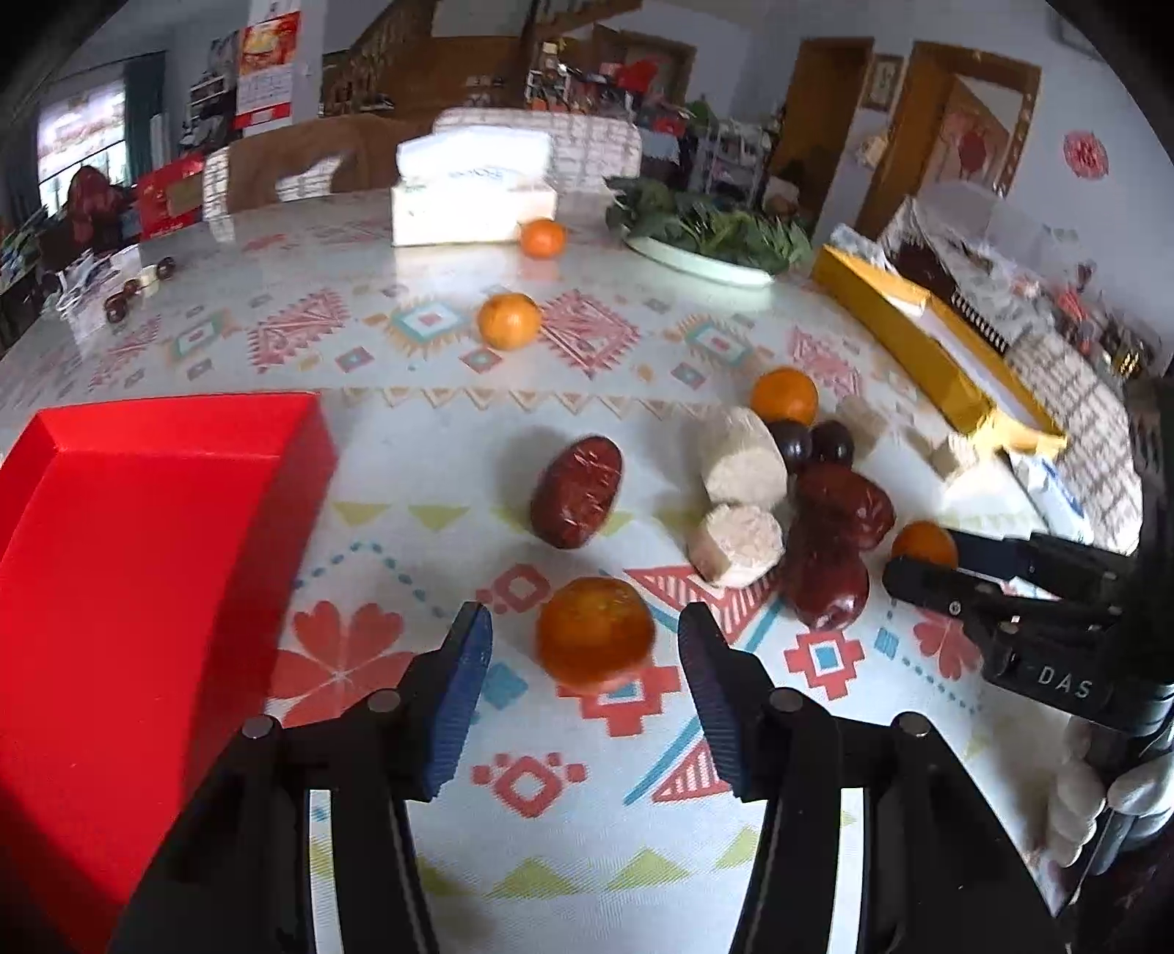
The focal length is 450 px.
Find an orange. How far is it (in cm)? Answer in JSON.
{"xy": [596, 630], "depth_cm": 11.1}
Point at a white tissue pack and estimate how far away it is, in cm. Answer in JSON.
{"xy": [470, 183], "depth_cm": 30.0}
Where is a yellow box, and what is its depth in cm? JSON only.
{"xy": [870, 293], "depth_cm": 36.4}
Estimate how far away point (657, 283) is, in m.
0.33
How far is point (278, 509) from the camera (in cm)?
11.8
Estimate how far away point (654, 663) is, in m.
0.13
